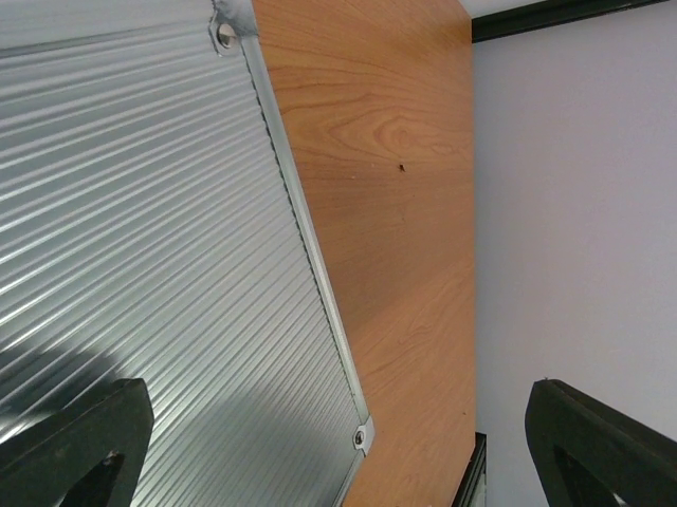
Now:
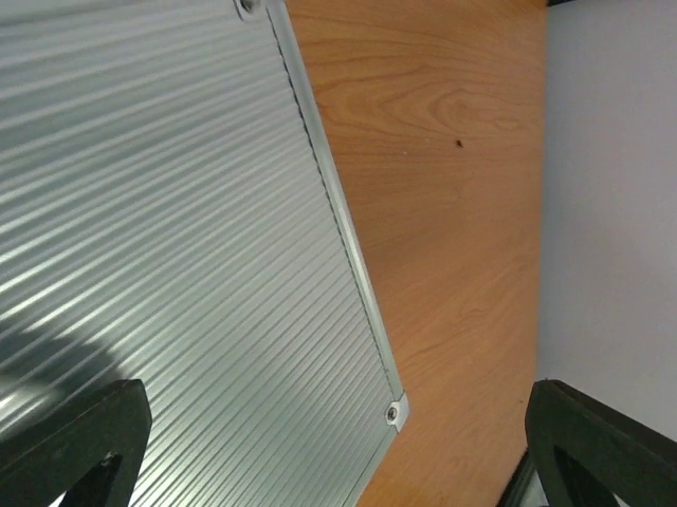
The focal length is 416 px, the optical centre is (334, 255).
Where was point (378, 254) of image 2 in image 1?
[330, 277]
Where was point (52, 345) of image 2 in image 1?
moved
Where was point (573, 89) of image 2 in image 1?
[497, 118]
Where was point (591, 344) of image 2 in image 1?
[524, 354]
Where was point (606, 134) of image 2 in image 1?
[527, 159]
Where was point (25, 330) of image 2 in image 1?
moved
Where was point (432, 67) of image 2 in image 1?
[375, 95]
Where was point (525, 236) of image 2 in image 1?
[461, 254]
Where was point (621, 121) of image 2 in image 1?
[539, 148]
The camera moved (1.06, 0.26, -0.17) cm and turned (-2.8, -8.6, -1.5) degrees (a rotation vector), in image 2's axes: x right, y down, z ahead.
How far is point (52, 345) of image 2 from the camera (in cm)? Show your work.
In image 1: it moved, so can't triangulate
Depth by eye ~ 8.7 cm
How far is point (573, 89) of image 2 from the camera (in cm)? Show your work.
In image 1: (497, 118)
Lens distortion: small
Without the rotation = (497, 118) rotated by (2.8, 8.6, 1.5) degrees = (582, 89)
Parallax in x = 582 - 573 = 9 px, too small to triangulate
Depth by eye ~ 62.9 cm
